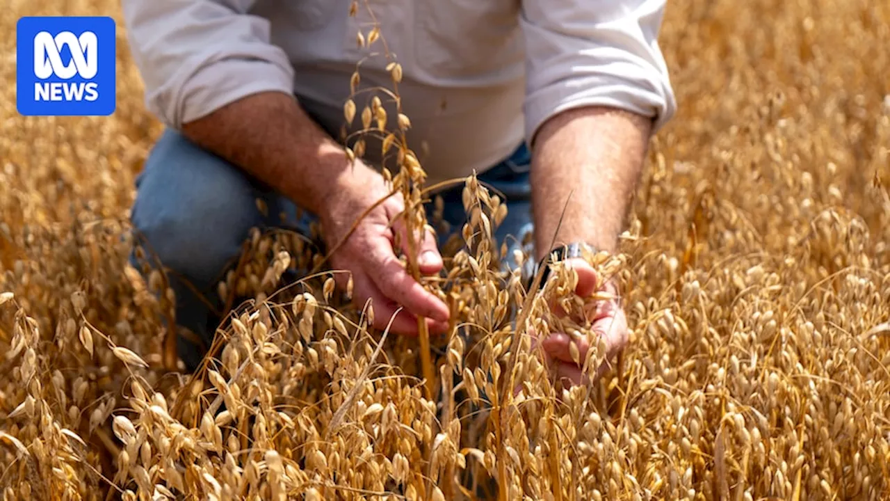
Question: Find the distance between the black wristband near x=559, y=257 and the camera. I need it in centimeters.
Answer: Looks like 143.5 cm.

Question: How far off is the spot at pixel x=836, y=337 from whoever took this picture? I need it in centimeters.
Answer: Around 139.6 cm.

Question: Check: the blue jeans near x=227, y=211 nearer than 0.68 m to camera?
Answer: No

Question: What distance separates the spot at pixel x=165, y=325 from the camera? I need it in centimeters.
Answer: Maybe 167.2 cm.

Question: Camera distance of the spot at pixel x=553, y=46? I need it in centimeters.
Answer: Somewhere near 160.6 cm.

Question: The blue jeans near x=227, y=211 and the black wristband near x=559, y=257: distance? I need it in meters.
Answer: approx 0.373 m

